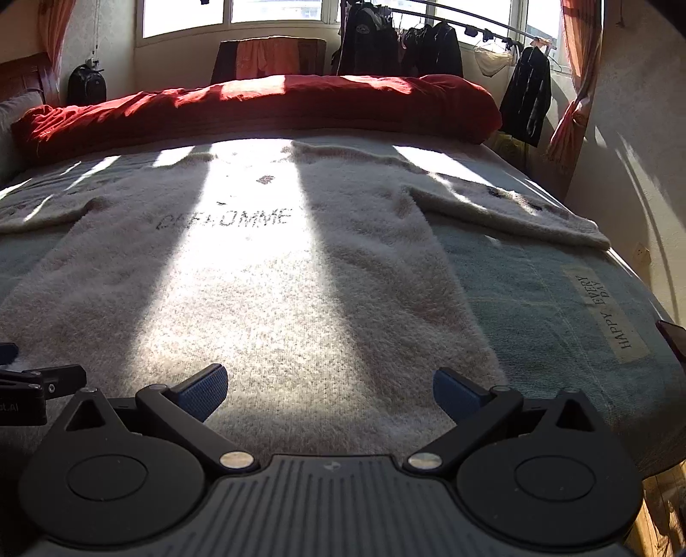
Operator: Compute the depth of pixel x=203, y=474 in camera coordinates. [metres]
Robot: Estimated at 0.051 metres.
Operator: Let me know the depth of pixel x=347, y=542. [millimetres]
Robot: Pixel x=347, y=542 sits about 38 millimetres away.
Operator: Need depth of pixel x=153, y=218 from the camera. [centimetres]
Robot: Roughly 32.2 centimetres from the viewpoint.
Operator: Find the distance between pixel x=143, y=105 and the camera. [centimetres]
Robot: The camera is 71.7 centimetres from pixel x=143, y=105.
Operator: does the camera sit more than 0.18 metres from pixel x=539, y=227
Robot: Yes.
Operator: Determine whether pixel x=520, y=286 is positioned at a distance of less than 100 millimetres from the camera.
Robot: No.
